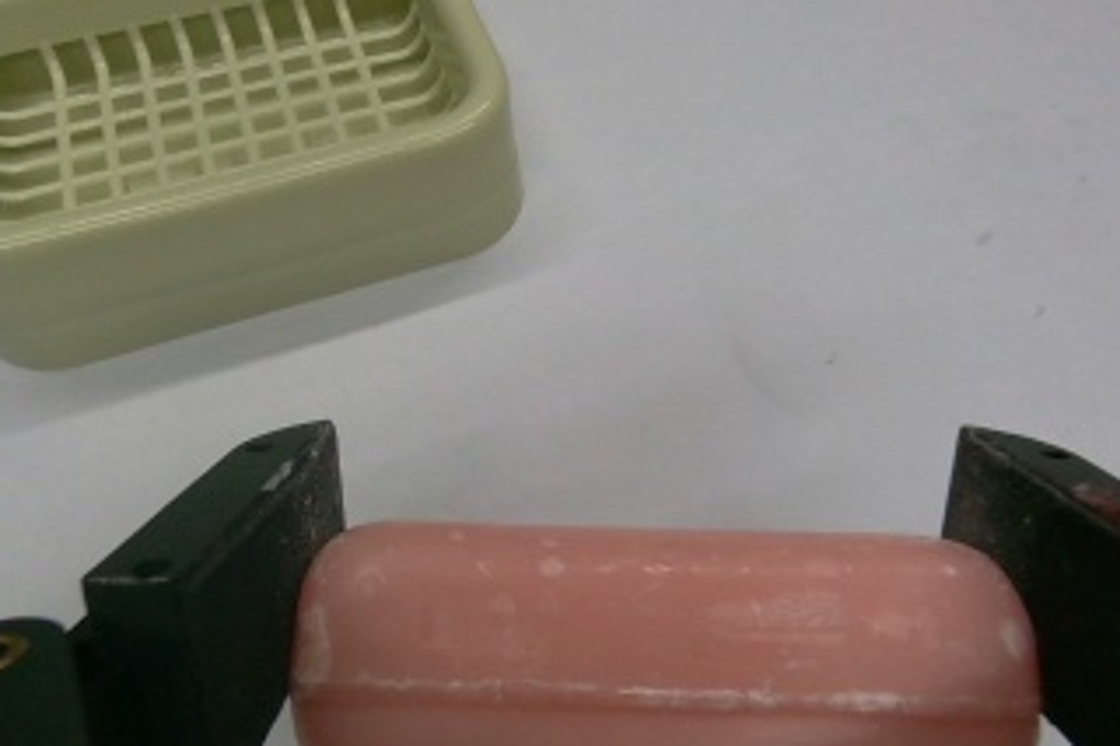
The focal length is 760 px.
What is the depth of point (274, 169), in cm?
14.3
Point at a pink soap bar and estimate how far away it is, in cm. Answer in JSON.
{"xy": [544, 667], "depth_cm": 7.3}
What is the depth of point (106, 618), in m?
0.06
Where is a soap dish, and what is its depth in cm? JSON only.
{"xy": [166, 166], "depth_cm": 16.4}
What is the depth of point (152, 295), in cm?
15.2
